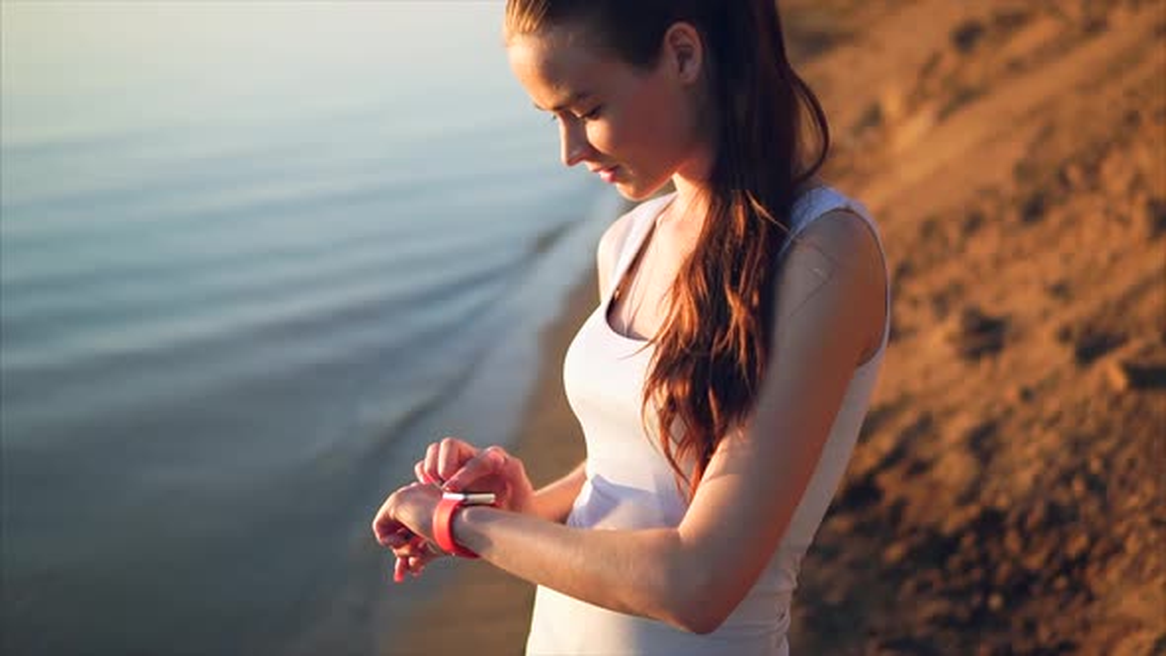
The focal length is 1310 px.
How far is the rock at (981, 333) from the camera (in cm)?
502.0
